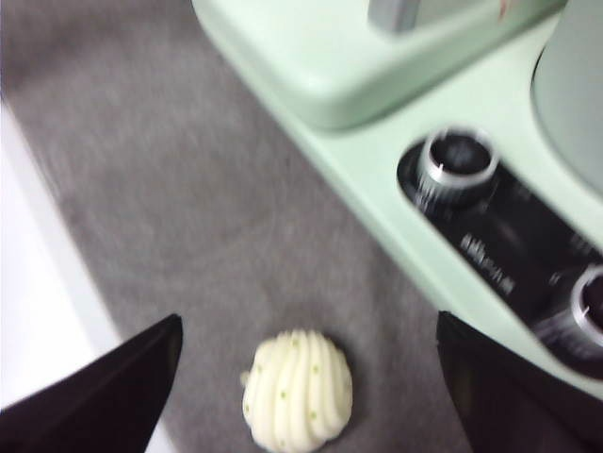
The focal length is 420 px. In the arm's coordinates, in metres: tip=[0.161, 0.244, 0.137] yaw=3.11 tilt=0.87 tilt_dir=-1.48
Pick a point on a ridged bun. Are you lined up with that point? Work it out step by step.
Ridged bun: pixel (297, 387)
Going straight down, the gripper lands at: (335, 376)
Error right in the picture ≈ -0.018 m
Error up in the picture ≈ -0.006 m
Picture right, in the arm's axes = (cos(yaw), sin(yaw)) = (cos(3.11), sin(3.11)) = (-1.000, 0.032)
Picture up, in the arm's axes = (-sin(yaw), cos(yaw)) = (-0.032, -1.000)
Move = error right × picture right + error up × picture up = -0.018 × (-1.000, 0.032) + (-0.006) × (-0.032, -1.000) = (0.018, 0.005) m
New position = tip + move = (0.161, 0.244) + (0.018, 0.005) = (0.179, 0.249) m
Length of the move = √(0.018² + 0.005²) = 0.019 m
Lined up (within 0.02 m)? 0.019 < 0.02, so yes
